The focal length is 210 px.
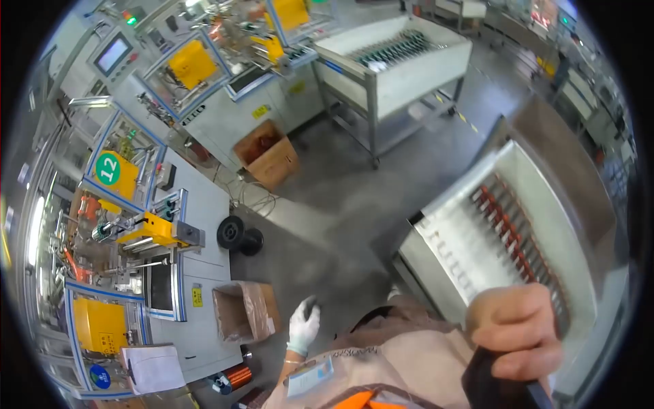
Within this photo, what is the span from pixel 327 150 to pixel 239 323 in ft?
4.87

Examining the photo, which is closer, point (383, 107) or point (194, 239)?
point (194, 239)

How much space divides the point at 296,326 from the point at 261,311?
32.37 inches

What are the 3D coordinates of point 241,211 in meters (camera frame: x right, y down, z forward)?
(-0.714, 0.011, 1.712)

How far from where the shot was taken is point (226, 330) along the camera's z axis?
1.02 m

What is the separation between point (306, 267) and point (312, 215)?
37.1cm

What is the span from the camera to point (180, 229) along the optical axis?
1.779 feet

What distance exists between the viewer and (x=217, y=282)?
1166 mm

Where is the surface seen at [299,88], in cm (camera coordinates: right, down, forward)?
(-21.5, -106.5, 160.7)

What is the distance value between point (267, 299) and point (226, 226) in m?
0.57

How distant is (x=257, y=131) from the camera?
1588 millimetres

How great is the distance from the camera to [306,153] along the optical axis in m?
1.81

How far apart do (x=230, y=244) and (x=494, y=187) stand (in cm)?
154.8

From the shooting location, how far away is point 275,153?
1.43 metres

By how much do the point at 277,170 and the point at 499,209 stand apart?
151.2 cm

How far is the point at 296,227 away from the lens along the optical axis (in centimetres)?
149.6

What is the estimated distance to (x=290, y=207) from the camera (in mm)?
1589

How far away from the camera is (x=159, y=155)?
2.961ft

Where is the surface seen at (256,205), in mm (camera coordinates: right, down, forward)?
(-564, -35, 1695)
